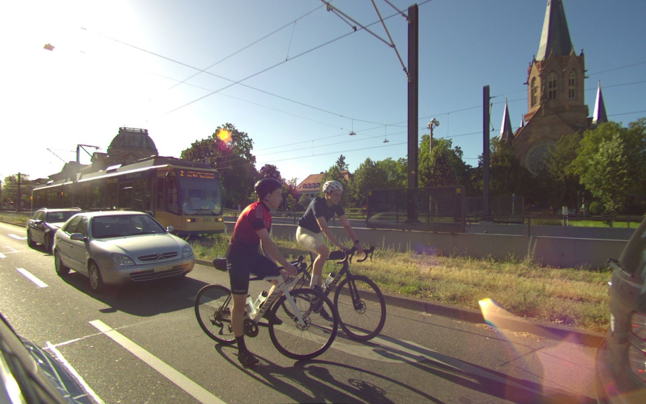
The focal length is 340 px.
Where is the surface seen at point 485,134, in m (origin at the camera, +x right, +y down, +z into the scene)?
(7.96, -3.08, 16.00)

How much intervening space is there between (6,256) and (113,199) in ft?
18.3

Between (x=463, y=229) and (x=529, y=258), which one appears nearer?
(x=529, y=258)

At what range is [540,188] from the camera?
193 ft

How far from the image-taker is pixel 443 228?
9.20 m

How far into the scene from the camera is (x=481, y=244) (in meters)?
8.57

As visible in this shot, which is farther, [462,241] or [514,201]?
[514,201]

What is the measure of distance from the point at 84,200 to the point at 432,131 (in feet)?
119

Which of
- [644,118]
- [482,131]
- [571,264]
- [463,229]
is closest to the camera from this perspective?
[571,264]

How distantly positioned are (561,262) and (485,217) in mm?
1856

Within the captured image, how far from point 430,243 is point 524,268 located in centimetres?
258

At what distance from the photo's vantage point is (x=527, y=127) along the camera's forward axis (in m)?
78.7

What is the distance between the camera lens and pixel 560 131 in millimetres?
74440

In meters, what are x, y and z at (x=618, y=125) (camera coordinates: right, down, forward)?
(44.61, -10.80, 49.79)

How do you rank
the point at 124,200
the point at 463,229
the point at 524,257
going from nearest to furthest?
the point at 524,257 < the point at 463,229 < the point at 124,200

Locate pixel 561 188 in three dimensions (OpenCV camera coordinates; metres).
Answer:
(40.46, -2.03, 55.85)

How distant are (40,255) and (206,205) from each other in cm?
595

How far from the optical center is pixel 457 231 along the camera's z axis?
8.91m

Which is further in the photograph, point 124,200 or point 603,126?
point 603,126

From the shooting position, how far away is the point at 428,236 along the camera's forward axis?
31.2 ft

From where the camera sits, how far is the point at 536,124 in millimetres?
77542

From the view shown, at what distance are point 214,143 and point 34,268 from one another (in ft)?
214

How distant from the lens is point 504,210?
15.6 metres
